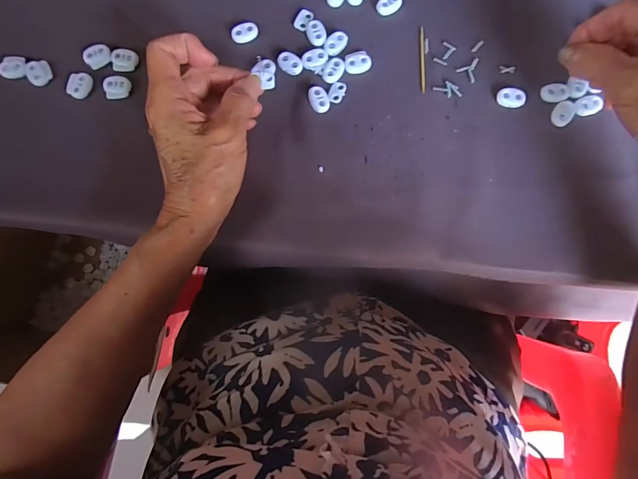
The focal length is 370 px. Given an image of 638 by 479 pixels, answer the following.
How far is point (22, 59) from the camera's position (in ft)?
1.033

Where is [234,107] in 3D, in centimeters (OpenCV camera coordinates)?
(-5.8, -8.9, 25.1)

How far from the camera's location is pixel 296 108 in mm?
310

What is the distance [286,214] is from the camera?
298 millimetres

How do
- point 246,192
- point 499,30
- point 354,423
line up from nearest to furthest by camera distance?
point 354,423
point 246,192
point 499,30

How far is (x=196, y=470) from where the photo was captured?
198mm

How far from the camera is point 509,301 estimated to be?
0.373 m

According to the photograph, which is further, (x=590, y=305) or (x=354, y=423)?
(x=590, y=305)

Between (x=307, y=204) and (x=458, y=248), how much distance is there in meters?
0.126

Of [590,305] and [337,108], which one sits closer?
[337,108]

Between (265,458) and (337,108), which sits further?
(337,108)

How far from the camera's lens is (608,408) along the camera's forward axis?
0.993 feet

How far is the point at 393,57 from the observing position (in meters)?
0.321

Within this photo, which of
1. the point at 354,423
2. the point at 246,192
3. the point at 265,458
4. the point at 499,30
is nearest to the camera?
the point at 265,458

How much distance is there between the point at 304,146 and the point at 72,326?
0.707ft

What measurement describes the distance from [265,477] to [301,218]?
177mm

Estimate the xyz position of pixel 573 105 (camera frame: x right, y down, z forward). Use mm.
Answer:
(209, -110, 311)

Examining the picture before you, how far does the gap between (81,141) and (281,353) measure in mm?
653

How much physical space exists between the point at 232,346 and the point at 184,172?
16.0 cm

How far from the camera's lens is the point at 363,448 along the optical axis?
0.220 metres

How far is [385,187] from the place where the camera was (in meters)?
0.303

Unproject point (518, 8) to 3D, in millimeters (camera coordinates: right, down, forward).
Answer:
(174, -201, 328)

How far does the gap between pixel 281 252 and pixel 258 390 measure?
10.5 centimetres
